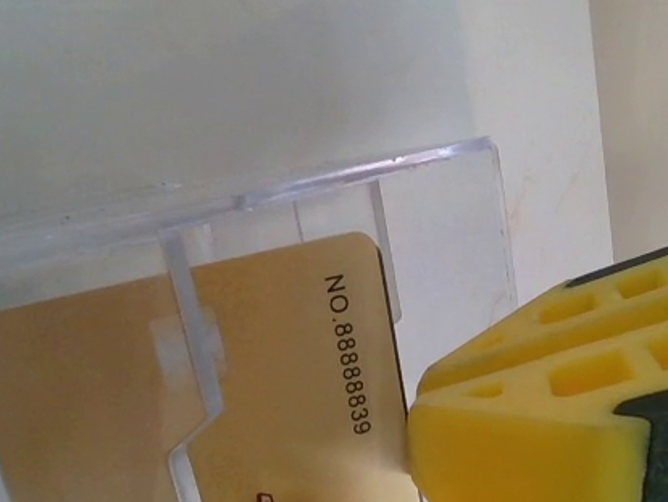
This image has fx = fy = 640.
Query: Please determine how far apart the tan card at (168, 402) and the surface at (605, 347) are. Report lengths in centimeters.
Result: 5.9
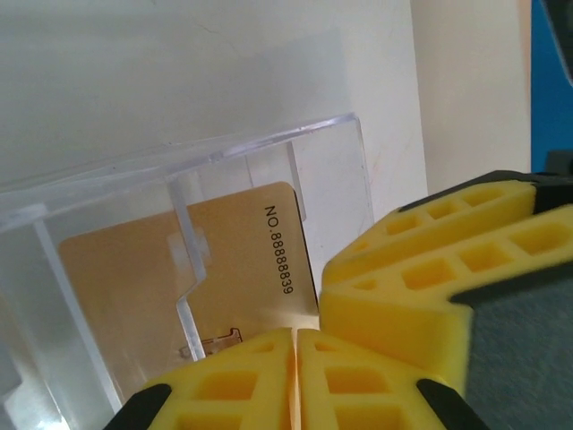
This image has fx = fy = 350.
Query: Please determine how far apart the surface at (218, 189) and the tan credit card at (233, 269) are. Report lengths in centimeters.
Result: 6.5
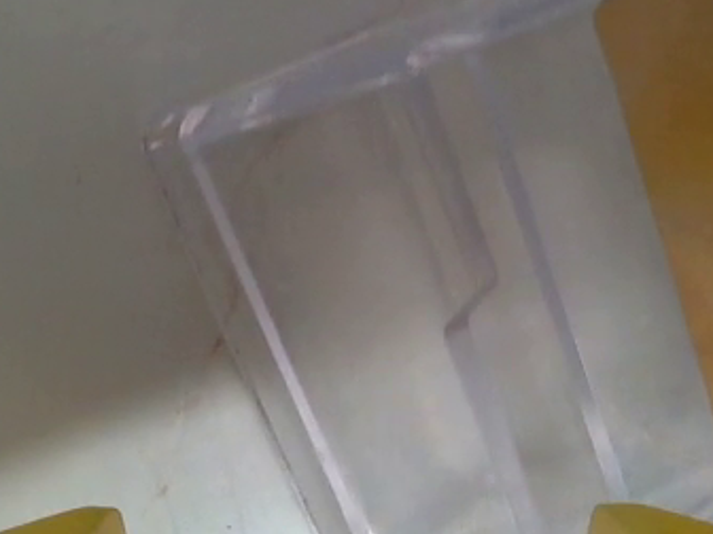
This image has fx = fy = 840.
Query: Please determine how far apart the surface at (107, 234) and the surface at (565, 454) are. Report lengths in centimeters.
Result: 8.4
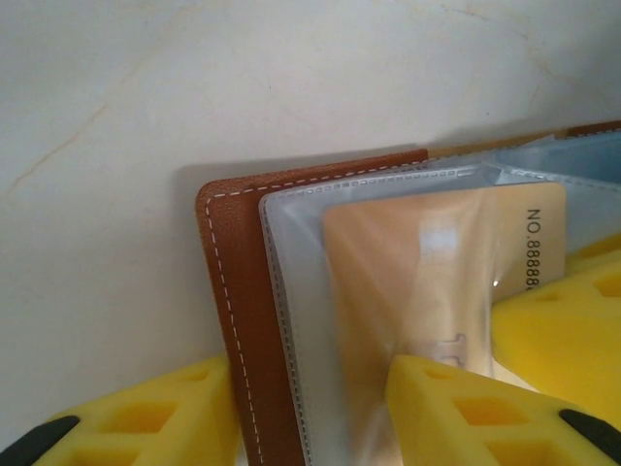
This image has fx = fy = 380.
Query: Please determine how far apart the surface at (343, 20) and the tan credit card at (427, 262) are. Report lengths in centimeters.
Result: 6.1
